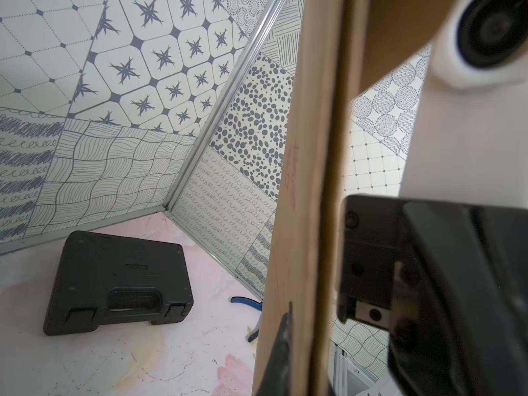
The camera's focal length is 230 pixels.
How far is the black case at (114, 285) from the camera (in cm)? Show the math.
True size ~ 18.3 cm
Edge pixels: (109, 235), (119, 322)
Size in the image = sqrt((119 - 109)**2 + (322 - 235)**2) = 88 px
Depth = focal length * true size / size in the image = 230 * 18.3 / 88 = 47.8 cm
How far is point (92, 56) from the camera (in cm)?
39.1
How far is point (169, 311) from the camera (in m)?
0.478
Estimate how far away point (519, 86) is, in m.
0.077
